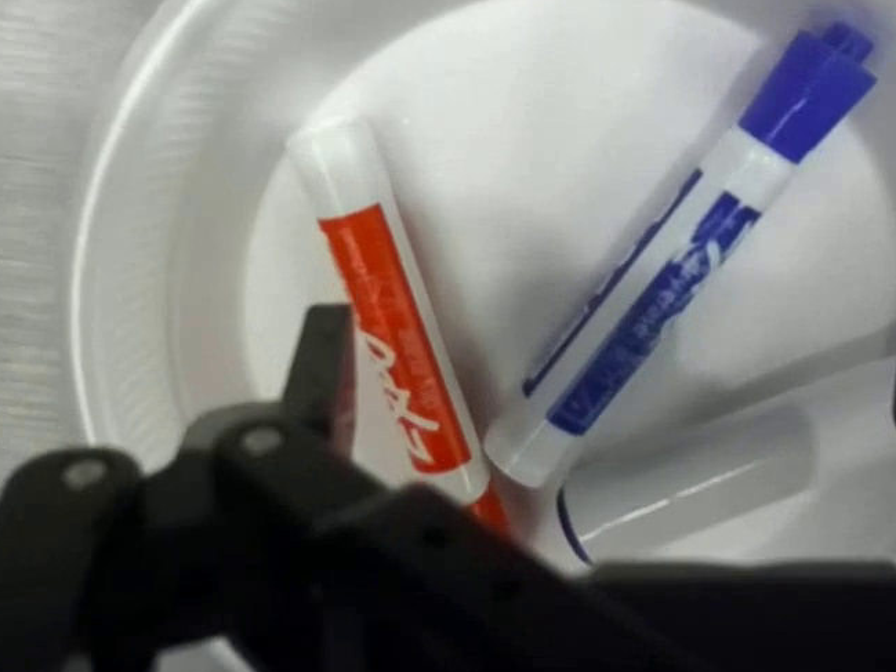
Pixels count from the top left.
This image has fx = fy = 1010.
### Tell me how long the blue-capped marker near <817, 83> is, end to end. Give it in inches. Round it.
5 inches

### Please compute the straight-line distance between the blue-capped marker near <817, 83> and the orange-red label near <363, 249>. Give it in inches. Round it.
4 inches

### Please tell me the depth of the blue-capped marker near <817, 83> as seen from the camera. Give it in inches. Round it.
8 inches

